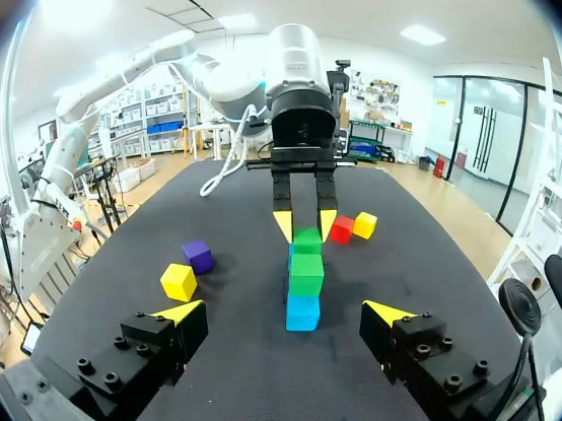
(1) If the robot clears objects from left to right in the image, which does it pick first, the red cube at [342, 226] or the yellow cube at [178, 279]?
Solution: The yellow cube.
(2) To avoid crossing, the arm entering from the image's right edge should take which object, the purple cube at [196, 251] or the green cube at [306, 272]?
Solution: The green cube.
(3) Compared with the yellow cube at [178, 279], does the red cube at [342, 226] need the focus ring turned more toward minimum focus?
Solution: No.
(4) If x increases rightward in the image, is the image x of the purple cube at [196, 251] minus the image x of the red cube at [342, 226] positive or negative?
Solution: Negative.
